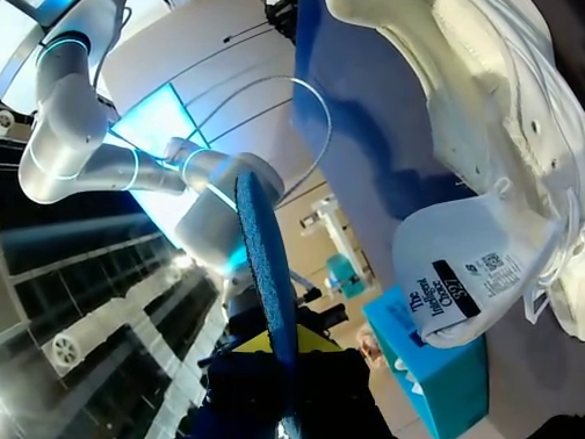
### Which is farther from the spot the photo was taken from, the surface at column 117, row 260 or the surface at column 320, row 92?
surface at column 117, row 260

